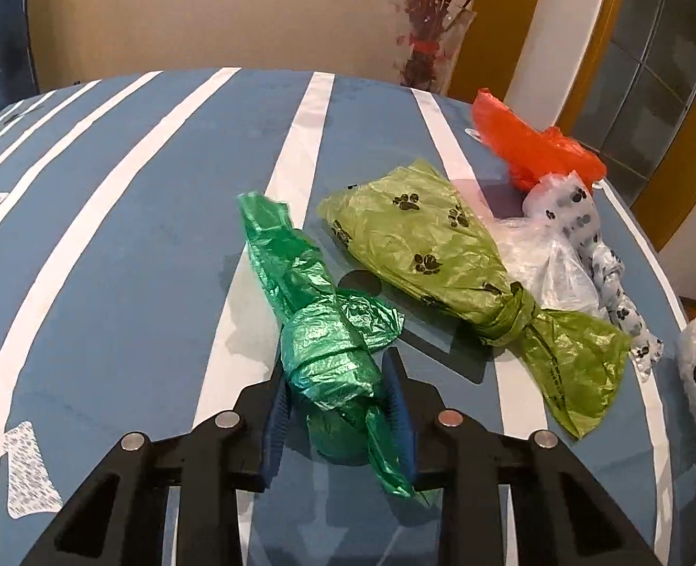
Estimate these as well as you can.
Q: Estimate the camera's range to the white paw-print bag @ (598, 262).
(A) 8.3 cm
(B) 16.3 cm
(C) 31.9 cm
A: B
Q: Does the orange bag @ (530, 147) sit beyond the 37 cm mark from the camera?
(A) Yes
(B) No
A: B
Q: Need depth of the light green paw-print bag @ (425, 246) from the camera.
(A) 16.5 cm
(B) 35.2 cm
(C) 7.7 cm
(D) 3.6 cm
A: A
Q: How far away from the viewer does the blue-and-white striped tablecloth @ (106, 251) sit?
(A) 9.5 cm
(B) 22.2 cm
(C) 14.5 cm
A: C
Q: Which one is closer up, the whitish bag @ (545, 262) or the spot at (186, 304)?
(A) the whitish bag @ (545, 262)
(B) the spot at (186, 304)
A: B
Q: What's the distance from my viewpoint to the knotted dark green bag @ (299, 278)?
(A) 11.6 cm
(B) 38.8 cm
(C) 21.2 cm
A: A
